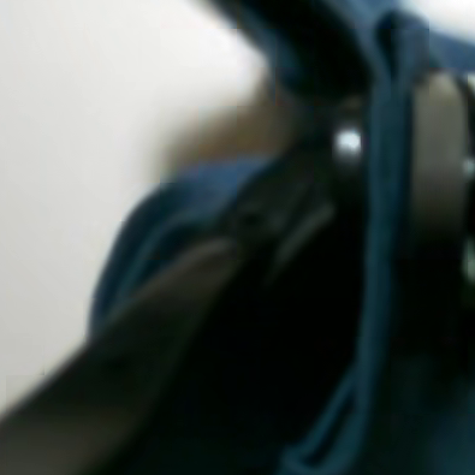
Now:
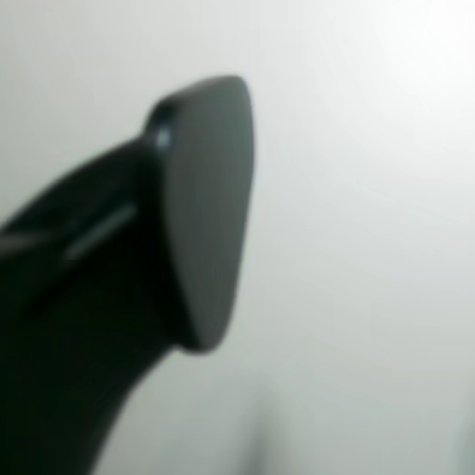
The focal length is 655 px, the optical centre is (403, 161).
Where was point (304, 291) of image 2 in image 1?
hidden
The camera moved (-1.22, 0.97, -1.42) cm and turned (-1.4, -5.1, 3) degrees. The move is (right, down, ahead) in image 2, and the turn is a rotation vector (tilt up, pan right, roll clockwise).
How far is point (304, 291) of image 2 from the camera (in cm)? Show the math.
Same point in image 1: hidden, so can't triangulate
Estimated depth: about 20.6 cm
